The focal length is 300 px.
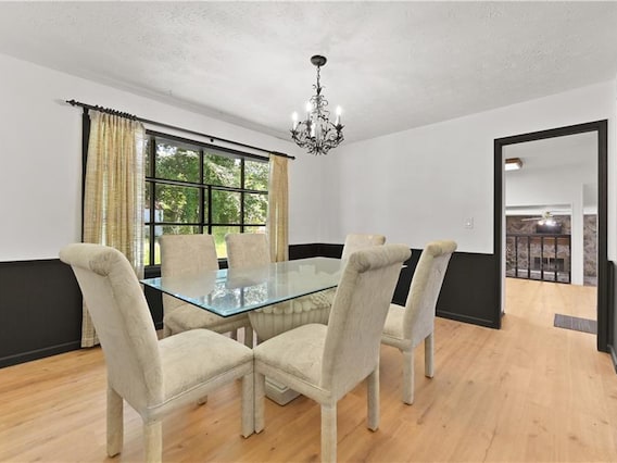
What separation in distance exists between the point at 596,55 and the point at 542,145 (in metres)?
2.64

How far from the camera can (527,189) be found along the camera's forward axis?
627cm

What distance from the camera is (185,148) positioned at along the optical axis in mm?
3489

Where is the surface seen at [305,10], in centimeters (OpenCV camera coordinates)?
(-1, -131, 177)

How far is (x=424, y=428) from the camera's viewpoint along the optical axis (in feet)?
5.25

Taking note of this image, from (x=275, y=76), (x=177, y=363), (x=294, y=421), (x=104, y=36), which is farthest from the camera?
(x=275, y=76)

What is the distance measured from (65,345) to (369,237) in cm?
294

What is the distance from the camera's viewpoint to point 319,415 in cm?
174

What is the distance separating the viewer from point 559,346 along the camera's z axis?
2.65m

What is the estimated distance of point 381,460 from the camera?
4.54 ft

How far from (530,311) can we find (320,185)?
3.44 meters

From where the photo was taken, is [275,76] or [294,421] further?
[275,76]

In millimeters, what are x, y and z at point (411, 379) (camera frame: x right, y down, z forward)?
(637, 916, 1811)

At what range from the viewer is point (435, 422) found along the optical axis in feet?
5.42

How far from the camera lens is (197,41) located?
2123 mm

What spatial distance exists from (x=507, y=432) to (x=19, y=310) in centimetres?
354

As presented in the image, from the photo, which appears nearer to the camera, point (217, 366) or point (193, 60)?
point (217, 366)

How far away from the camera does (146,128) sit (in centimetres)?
308

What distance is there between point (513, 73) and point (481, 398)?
102 inches

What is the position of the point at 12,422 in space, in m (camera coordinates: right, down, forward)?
(-1.65, 1.07, 1.73)

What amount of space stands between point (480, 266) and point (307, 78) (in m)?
2.73

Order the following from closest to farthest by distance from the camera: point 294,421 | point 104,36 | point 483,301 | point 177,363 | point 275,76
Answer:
point 177,363 < point 294,421 < point 104,36 < point 275,76 < point 483,301

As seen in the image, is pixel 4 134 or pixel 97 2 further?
pixel 4 134
